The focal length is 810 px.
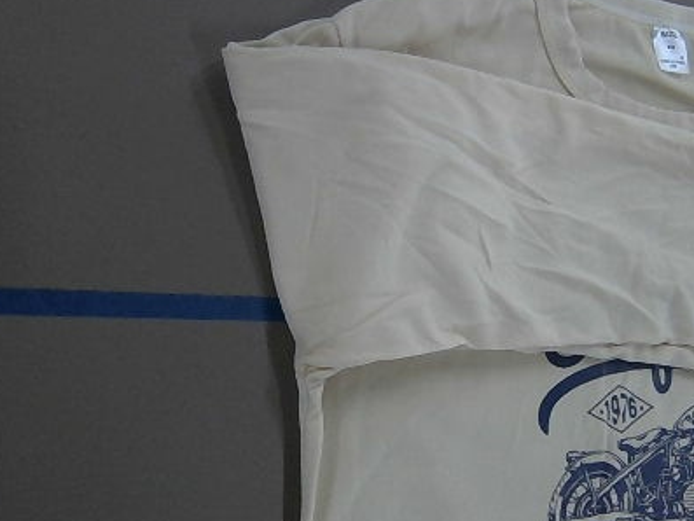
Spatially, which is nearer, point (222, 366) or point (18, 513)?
point (18, 513)

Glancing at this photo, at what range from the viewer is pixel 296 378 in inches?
13.08

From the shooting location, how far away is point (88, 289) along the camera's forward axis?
31.7 cm

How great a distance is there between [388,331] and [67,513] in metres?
0.136

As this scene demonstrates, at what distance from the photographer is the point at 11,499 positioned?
0.300 meters

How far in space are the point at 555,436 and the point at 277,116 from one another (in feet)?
0.644

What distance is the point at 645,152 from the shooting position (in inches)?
16.43

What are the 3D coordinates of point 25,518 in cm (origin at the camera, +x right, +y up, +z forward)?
(-11.4, -9.2, 30.1)

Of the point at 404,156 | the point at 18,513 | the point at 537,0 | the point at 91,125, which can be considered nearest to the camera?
the point at 18,513

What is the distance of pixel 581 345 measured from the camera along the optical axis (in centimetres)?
38.8

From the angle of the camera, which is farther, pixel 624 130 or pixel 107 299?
pixel 624 130

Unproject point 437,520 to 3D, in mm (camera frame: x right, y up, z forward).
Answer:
(40, -114, 354)

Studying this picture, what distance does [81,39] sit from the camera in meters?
0.327

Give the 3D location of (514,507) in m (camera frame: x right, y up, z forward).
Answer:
(0.077, -0.114, 0.369)

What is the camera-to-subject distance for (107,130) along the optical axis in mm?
326

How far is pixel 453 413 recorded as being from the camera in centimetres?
36.4

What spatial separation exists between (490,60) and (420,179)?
76 mm

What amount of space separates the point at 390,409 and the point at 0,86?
20.0 cm

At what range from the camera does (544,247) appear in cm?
38.5

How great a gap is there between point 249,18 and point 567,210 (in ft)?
0.574

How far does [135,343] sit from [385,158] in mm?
130

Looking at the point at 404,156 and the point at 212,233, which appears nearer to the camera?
the point at 212,233

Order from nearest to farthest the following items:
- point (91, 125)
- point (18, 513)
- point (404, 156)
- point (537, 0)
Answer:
1. point (18, 513)
2. point (91, 125)
3. point (404, 156)
4. point (537, 0)
